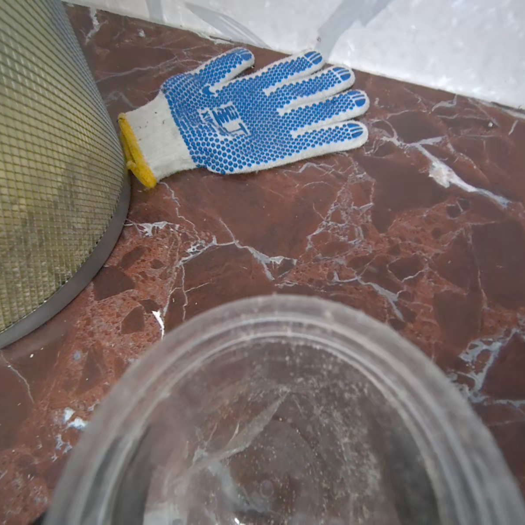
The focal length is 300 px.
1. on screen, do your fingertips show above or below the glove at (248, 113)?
In the picture, the fingertips are below the glove at (248, 113).
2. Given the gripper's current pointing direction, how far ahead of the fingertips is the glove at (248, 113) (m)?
0.227 metres in the pointing direction.
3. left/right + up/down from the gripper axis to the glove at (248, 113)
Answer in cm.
Go 2.0 centimetres to the left and 8.3 centimetres up.
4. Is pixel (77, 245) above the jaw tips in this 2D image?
Yes.
